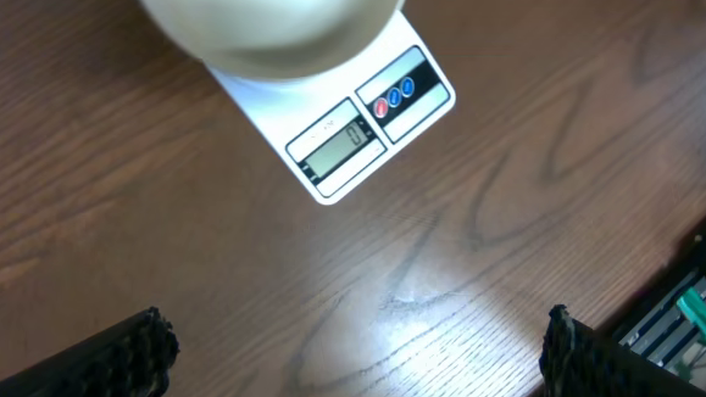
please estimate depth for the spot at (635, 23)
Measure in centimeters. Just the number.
38.0
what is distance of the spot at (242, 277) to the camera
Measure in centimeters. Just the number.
33.4
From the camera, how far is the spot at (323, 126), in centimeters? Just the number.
32.1
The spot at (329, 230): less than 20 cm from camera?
no
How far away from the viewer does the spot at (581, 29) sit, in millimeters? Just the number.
372
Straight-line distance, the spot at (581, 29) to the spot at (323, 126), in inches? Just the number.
10.6
